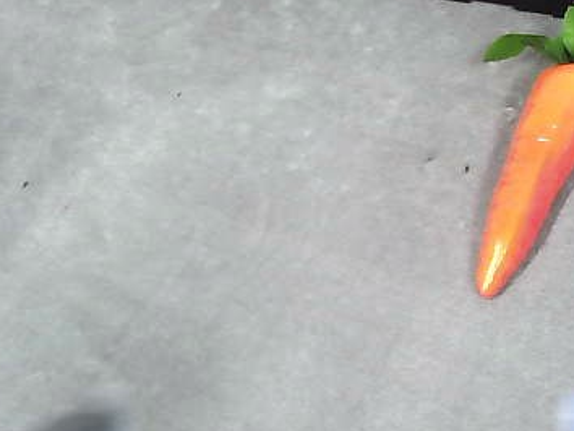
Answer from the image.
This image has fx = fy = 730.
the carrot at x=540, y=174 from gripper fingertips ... 11.2 inches
